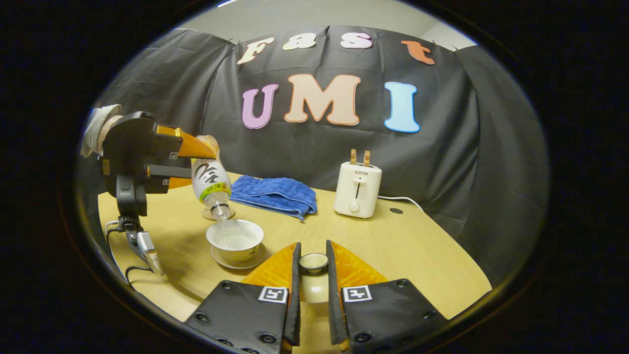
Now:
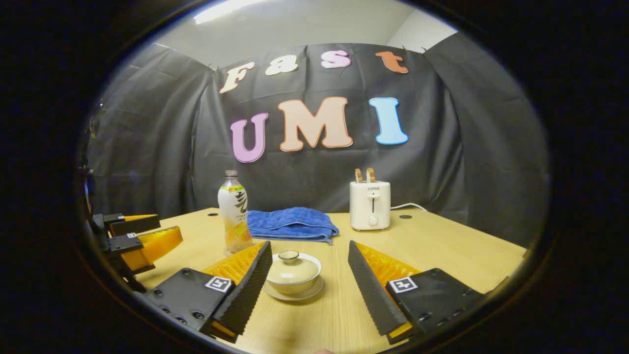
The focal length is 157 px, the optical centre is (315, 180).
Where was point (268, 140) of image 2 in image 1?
[274, 110]
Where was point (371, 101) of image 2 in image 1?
[387, 84]
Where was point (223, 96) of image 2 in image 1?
[240, 67]
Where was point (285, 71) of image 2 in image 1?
[302, 47]
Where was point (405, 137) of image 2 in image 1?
[416, 127]
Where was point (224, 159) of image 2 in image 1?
[232, 124]
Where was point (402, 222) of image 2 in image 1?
[388, 216]
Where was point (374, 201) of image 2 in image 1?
[360, 187]
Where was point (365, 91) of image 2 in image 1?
[382, 74]
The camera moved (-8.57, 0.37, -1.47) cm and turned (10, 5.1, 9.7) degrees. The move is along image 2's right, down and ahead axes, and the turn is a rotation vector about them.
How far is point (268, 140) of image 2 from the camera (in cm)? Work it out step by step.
In image 1: (274, 110)
Lens distortion: too large to triangulate
Depth ~ 80.5 cm
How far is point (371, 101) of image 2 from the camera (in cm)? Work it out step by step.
In image 1: (387, 84)
Lens distortion: too large to triangulate
Depth ~ 69.6 cm
